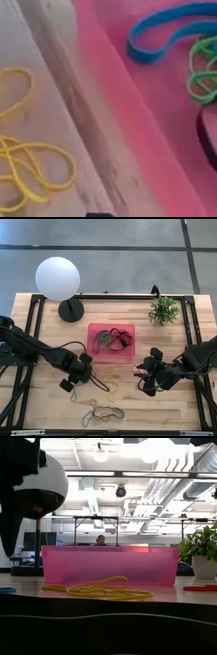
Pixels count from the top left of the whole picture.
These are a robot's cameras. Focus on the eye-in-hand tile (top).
Input: Find which of point (x=85, y=57) and point (x=52, y=187) lies farther from the camera.
A. point (x=52, y=187)
B. point (x=85, y=57)
Output: B.
Input: Find which of point (x=25, y=214) and point (x=199, y=88) lies farther from the camera.
A. point (x=199, y=88)
B. point (x=25, y=214)
Output: A.
Input: Find which of point (x=71, y=10) and point (x=85, y=15) lies farther from the camera.
A. point (x=71, y=10)
B. point (x=85, y=15)
Output: A.
Input: Point (x=39, y=102) is how far from the camera?
A. 36.5 cm
B. 69.1 cm
C. 131.1 cm
Output: A.
Input: Estimate the distance that separates point (x=52, y=187) and point (x=199, y=88).
A. 7.7 cm
B. 24.1 cm
C. 13.7 cm
Output: C.
Input: If I drew a straight line from point (x=25, y=214) to point (x=85, y=57), how long would it be?
A. 14.2 cm
B. 37.5 cm
C. 23.1 cm
D. 61.0 cm
Output: A.
